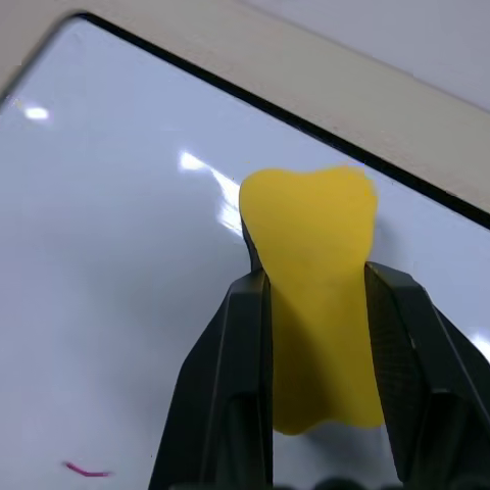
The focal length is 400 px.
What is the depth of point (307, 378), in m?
0.097
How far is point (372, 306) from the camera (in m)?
0.094
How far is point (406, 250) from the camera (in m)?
0.130
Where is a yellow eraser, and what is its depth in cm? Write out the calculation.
Pixel: (315, 275)
Edges: (307, 173), (317, 424)
Apparent span = sqrt((317 - 307)**2 + (424 - 173)**2) = 251 px
Actual span ~ 6.3 cm
Distance = focal length * actual span / apparent span = 400 * 6.3 / 251 = 10.0 cm
